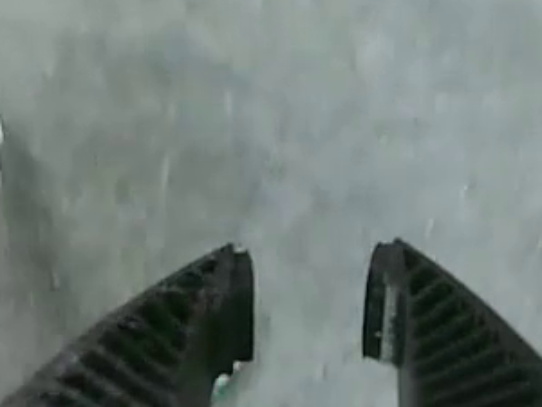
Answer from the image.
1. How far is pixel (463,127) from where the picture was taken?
around 0.276 m
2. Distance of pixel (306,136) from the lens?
around 0.278 m
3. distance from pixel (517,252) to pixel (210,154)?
around 0.111 m
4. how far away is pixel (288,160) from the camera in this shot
around 0.279 m
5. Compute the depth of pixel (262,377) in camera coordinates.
around 0.289 m
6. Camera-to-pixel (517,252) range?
around 0.280 m
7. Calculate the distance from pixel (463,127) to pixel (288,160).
around 0.061 m
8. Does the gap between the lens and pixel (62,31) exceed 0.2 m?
yes
